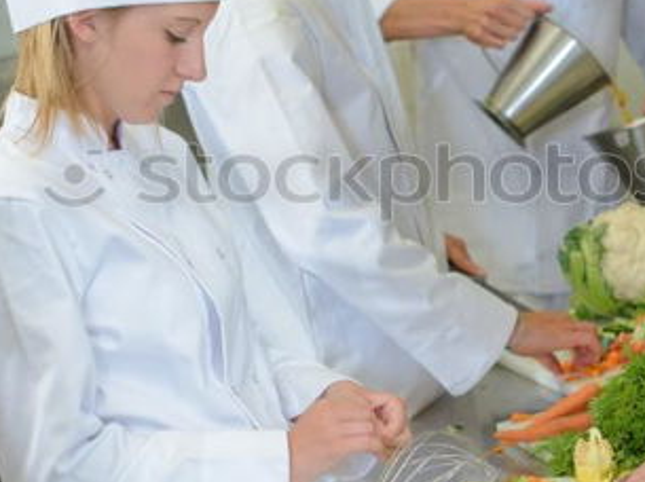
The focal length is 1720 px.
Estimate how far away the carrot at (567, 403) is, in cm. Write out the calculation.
Endpoints: (536, 420), (592, 382)
True span ≈ 7.5 cm
Apparent span = sqrt((592 - 536)^2 + (420 - 382)^2) = 68 px
Distance from the camera = focal length * true span / apparent span = 1720 * 7.5 / 68 = 189.7 cm
